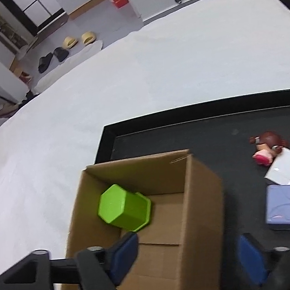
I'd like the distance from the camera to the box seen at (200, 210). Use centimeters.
22.5 centimeters

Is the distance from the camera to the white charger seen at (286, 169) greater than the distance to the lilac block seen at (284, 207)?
yes

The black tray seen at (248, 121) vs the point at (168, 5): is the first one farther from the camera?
no

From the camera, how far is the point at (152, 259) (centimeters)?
28.7 centimeters

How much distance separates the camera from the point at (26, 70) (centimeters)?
238.7 centimeters

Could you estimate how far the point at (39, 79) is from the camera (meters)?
2.017 meters

